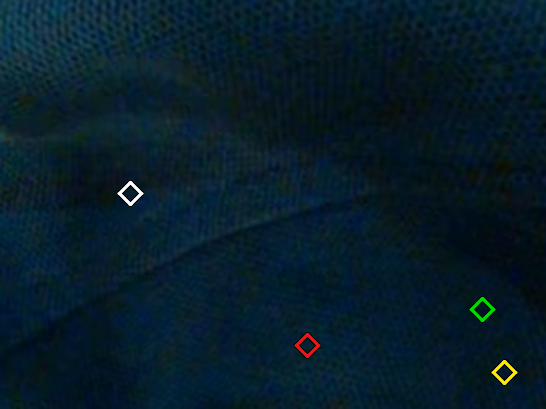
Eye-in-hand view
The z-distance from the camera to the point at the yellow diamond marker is 4 inches.
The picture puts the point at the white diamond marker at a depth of 4 inches.
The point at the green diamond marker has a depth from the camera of 4 inches.
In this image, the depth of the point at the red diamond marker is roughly 4 inches.
